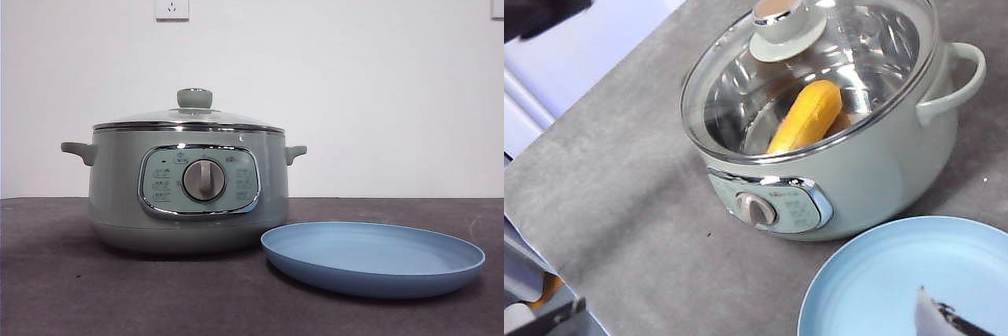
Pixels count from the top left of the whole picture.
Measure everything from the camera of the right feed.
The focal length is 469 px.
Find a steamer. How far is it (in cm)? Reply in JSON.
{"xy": [884, 170], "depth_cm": 37.7}
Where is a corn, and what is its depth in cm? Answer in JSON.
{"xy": [803, 117], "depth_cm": 45.8}
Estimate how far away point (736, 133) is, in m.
0.50
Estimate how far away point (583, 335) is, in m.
0.12
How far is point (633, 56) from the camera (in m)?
0.89
